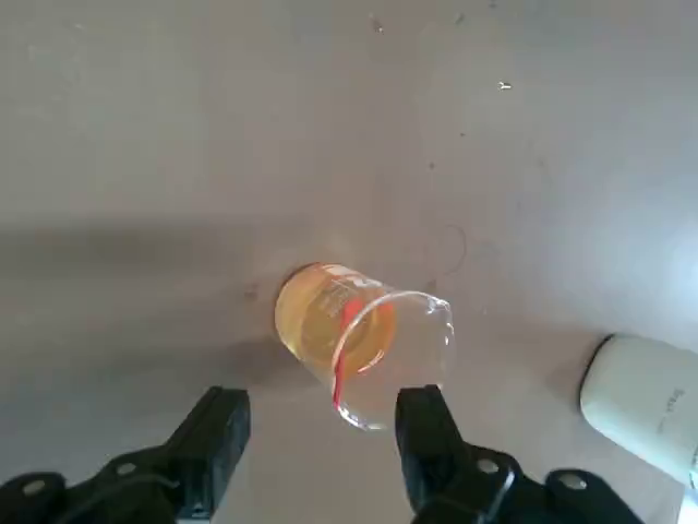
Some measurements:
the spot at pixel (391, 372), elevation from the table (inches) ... 2.5
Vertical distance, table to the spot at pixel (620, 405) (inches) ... 1.9
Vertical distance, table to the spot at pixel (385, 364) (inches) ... 2.2
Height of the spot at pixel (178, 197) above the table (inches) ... 0.0
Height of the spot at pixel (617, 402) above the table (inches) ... 1.8
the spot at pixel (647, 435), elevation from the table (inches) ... 3.2
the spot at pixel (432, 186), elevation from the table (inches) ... 0.0
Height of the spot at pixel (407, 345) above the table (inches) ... 2.5
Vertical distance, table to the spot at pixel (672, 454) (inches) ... 4.1
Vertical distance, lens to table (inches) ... 10.3
